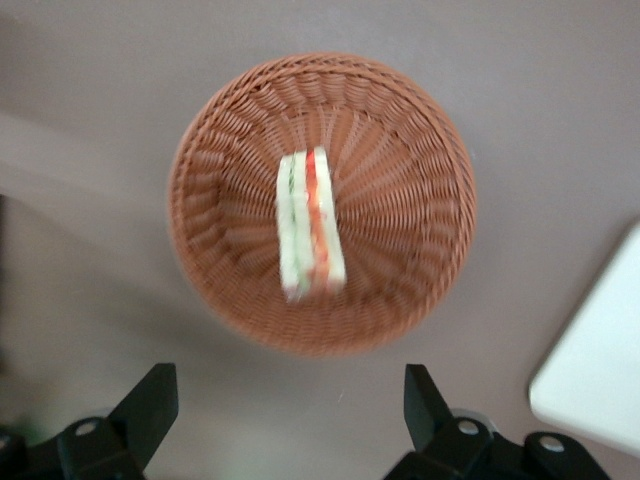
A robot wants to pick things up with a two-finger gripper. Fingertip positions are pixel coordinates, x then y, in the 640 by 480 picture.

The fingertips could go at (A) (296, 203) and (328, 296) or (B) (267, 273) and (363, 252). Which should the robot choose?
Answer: B

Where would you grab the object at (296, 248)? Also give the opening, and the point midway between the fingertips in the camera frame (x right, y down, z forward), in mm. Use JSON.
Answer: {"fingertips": [[263, 256], [363, 246]], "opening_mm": 85, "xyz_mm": [-8, 5, 327]}

